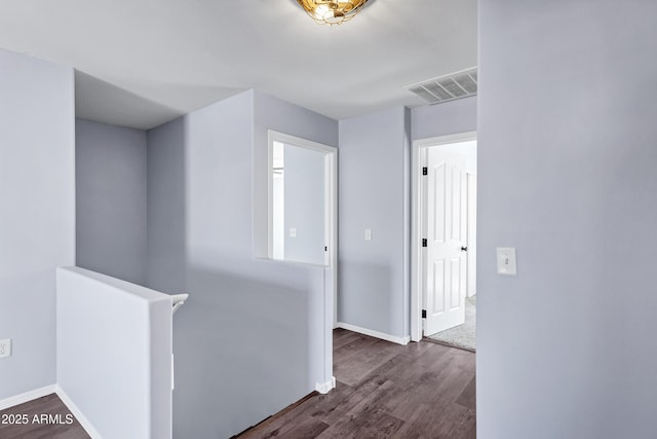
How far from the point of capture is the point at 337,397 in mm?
2352

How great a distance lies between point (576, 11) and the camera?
1.26 meters

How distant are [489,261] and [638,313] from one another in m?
0.50

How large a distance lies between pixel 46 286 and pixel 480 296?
274cm

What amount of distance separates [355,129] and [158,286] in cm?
299

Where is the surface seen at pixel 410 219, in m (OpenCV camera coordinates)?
(0.83, 0.00, 3.36)

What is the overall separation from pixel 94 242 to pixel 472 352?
13.7 feet

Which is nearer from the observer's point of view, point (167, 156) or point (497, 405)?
point (497, 405)

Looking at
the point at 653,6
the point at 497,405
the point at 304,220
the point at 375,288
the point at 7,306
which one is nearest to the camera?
the point at 653,6

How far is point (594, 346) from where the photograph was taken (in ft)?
4.05

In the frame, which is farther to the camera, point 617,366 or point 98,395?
point 98,395

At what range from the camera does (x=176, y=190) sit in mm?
3684

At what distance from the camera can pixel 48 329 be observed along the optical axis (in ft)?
7.49

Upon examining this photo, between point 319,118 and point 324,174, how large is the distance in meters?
0.62

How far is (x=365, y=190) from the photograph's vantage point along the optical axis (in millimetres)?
3541

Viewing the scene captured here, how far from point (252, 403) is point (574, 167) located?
9.51 ft

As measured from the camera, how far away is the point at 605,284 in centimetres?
121

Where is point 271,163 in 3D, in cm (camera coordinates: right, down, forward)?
(-52, -51, 300)

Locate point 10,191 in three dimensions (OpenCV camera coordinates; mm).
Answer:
(-2050, -179, 2121)

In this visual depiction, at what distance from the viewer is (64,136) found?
2307mm

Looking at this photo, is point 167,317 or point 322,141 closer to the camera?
point 167,317

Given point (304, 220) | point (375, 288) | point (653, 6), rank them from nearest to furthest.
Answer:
point (653, 6) → point (375, 288) → point (304, 220)

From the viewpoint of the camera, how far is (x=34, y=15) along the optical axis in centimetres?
178
